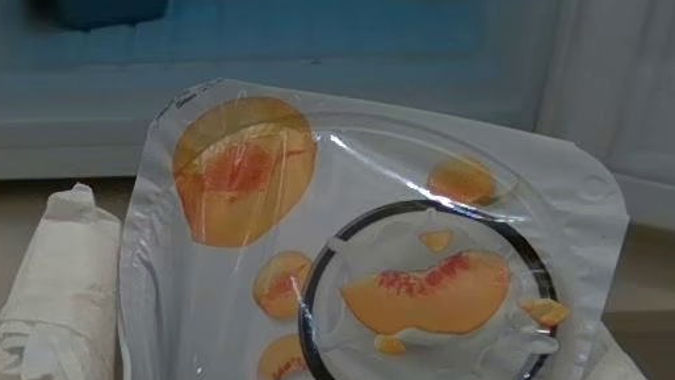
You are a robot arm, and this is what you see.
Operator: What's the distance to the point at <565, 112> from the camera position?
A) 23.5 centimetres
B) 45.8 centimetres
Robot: B
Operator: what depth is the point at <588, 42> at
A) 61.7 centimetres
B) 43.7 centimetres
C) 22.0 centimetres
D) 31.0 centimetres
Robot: B
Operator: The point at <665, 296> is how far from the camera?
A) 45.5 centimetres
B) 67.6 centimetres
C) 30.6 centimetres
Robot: A
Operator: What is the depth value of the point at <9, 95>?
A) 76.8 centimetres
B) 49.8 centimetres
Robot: B
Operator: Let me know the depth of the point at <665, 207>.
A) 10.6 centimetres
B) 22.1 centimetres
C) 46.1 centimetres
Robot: C
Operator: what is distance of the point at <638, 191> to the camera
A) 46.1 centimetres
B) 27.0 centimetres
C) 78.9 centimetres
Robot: A
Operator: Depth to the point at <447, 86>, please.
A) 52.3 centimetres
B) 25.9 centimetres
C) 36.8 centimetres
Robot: A
